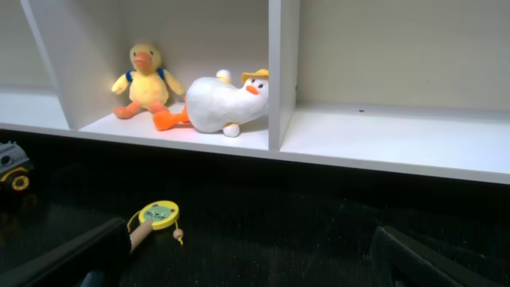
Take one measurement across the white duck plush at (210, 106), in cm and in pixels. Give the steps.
True span ≈ 7.4 cm
Edges: (210, 77), (210, 131)
Span in pixels = 131 - 77 = 54 px
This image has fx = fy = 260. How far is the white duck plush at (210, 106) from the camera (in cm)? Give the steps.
Depth = focal length × true span / span in pixels = 260 × 7.4 / 54 = 35.6 cm
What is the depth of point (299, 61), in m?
0.46
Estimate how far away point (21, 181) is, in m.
0.41
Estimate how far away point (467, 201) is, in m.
0.36
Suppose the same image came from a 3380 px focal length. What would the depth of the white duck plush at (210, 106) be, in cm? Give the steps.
Depth = focal length × true span / span in pixels = 3380 × 7.4 / 54 = 463.2 cm
